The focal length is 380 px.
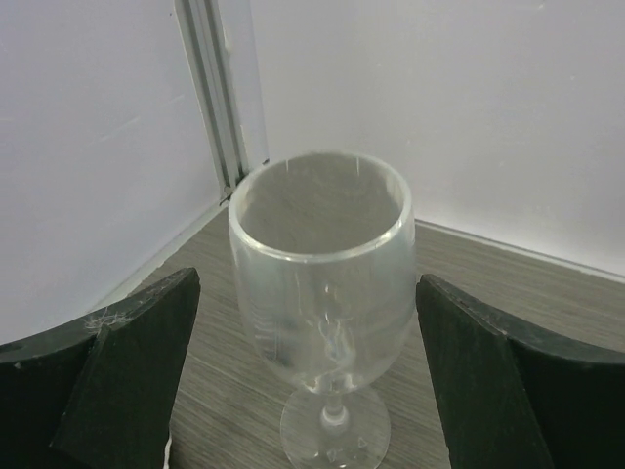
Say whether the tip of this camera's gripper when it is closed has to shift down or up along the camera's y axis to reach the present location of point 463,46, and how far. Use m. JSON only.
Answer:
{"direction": "up", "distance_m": 0.163}

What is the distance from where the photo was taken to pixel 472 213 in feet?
1.209

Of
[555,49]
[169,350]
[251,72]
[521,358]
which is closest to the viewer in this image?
[521,358]

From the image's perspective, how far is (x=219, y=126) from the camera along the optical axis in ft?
1.444

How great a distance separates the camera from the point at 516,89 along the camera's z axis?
0.950ft

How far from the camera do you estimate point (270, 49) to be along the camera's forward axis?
375 mm

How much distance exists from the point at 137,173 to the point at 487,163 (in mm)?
331

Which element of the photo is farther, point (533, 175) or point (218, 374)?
point (533, 175)

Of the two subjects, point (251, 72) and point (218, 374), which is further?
point (251, 72)

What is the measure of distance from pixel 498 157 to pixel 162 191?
334 mm

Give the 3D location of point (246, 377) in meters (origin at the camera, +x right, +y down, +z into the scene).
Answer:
(-0.046, 0.098, 0.264)

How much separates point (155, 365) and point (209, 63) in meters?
0.366

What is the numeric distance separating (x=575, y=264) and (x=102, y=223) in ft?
1.424

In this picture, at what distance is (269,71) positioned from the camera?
0.391m

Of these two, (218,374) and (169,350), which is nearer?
(169,350)

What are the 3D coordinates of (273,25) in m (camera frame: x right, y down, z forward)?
(-0.037, -0.199, 0.359)

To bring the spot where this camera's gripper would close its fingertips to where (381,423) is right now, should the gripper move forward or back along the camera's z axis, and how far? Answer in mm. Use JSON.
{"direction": "forward", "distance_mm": 86}

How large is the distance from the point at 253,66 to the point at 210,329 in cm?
26.9

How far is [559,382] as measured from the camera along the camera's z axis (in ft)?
0.217

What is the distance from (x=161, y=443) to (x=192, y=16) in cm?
37.9

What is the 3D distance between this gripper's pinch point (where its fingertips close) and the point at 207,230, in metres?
0.261

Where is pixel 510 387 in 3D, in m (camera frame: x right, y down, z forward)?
(0.043, 0.033, 0.082)

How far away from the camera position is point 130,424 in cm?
9.3

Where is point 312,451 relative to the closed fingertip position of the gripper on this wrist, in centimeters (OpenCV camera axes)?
(0.2, 11.0, 7.5)

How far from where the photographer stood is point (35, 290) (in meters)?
0.322

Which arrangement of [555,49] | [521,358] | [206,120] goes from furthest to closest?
[206,120]
[555,49]
[521,358]

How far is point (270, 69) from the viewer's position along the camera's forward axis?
389mm
